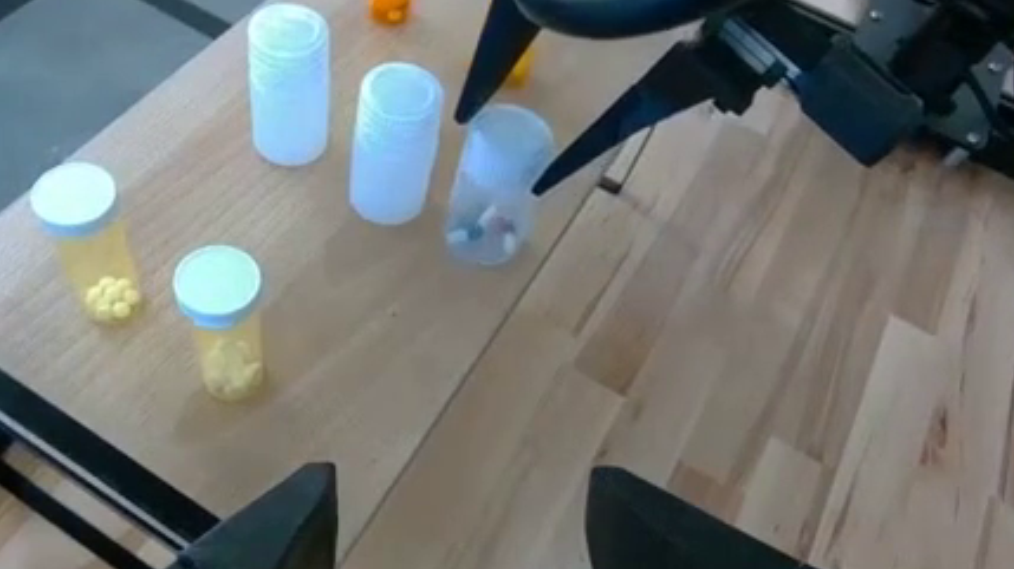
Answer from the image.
Prompt: Let me know whether the white cap @ (x=216, y=282) exceeds 1.5 inches in width.
Response: no

Prompt: From the camera, how far is the bottle @ (x=74, y=197) (inches)?
Response: 9.6 inches

Prompt: How wide is the bottle @ (x=74, y=197), so I know how far to open the claw (inches)?
Response: 1.0 inches

Prompt: Between the bottle @ (x=74, y=197) and the white cap @ (x=216, y=282), what's the distance (inches)?
Response: 2.3 inches

Prompt: At what distance from the camera does the white cap @ (x=216, y=282) appear (inches)?
Response: 9.2 inches

